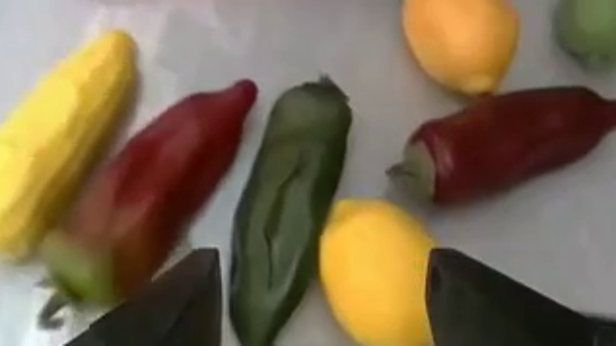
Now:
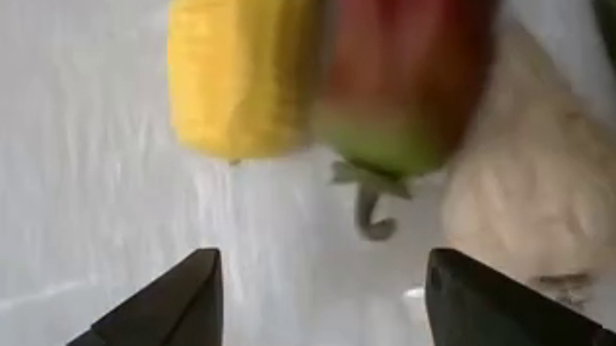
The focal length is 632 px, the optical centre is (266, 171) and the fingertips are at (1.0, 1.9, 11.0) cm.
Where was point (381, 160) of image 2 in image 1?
[75, 283]
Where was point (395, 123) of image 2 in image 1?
[94, 265]
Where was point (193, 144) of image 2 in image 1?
out of view
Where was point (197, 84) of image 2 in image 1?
out of view
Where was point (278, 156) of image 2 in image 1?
[7, 257]
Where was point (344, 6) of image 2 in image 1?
[97, 185]
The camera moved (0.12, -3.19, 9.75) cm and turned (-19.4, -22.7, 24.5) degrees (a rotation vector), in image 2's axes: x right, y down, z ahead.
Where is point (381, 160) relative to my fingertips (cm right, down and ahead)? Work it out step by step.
In image 1: (75, 283)
Lens distortion: small
With the camera's turn undone = (75, 283) rotated by (19.4, 22.7, -24.5) degrees = (342, 84)
Shift in y = 84 - 160 = -76 px
Pixels from centre = 84 - 171 = -87 px
Depth = (focal length * move down - pixels from centre * move ahead) / shift = (632 * (-3.19) - (-87) * 9.75) / (-76) = (-2016.08 - (-848.25)) / (-76) = -1167.83 / (-76) = 15.4 cm
Right of the camera = (x - centre x) * depth / focal length = (381 - 266) * 15.4 / 632 = 2.8 cm
Down from the camera = (y - centre y) * depth / focal length = (160 - 171) * 15.4 / 632 = -0.3 cm
From the fingertips = (right, down, depth) - fingertips = (2.8, -0.3, 15.4) - (1.0, 1.9, 11.0) = (1.8, -2.2, 4.4) cm
Between the fingers? no
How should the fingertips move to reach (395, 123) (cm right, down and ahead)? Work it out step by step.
In image 1: (94, 265)
Lens distortion: small
With the camera's turn undone = (94, 265) rotated by (19.4, 22.7, -24.5) degrees = (351, 61)
Shift in y = 61 - 123 = -62 px
Pixels from centre = 61 - 171 = -110 px
Depth = (focal length * move down - pixels from centre * move ahead) / shift = (632 * (-3.19) - (-110) * 9.75) / (-62) = (-2016.08 - (-1072.5)) / (-62) = -943.58 / (-62) = 15.2 cm
Right of the camera = (x - centre x) * depth / focal length = (395 - 266) * 15.2 / 632 = 3.1 cm
Down from the camera = (y - centre y) * depth / focal length = (123 - 171) * 15.2 / 632 = -1.2 cm
From the fingertips = (right, down, depth) - fingertips = (3.1, -1.2, 15.2) - (1.0, 1.9, 11.0) = (2.1, -3.1, 4.2) cm
Between the fingers? no
